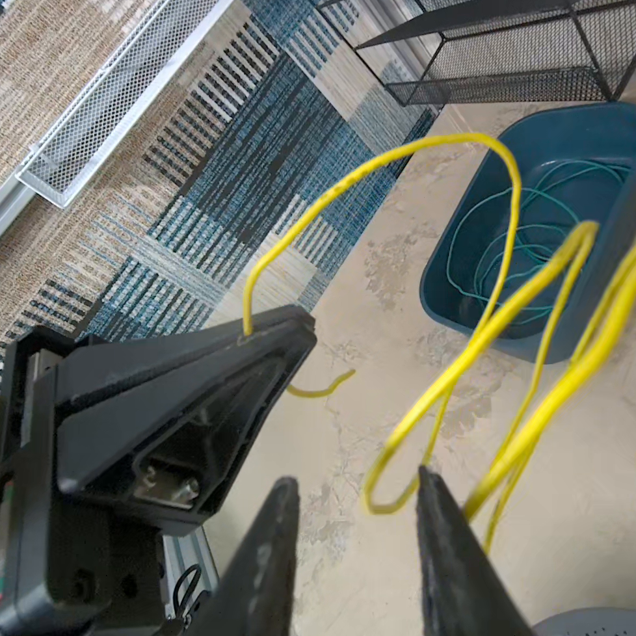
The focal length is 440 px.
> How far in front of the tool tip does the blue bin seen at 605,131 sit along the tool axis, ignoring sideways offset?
37.4 cm
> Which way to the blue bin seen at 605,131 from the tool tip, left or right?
right
